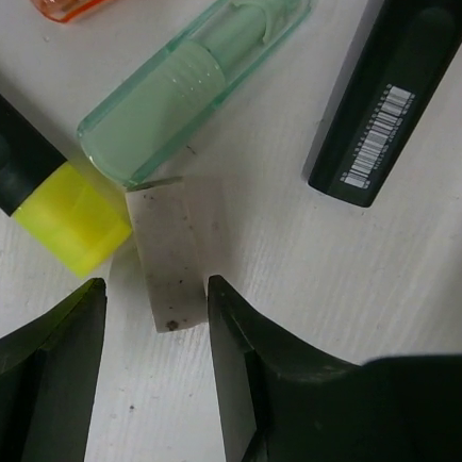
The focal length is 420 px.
(1) Can you tell me the distance from the gripper's fingers to the purple-capped black highlighter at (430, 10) (cm)? Number only.
Solution: 11.9
(2) What is the fingertip distance to the yellow cap (cm)? Number only.
Solution: 4.1
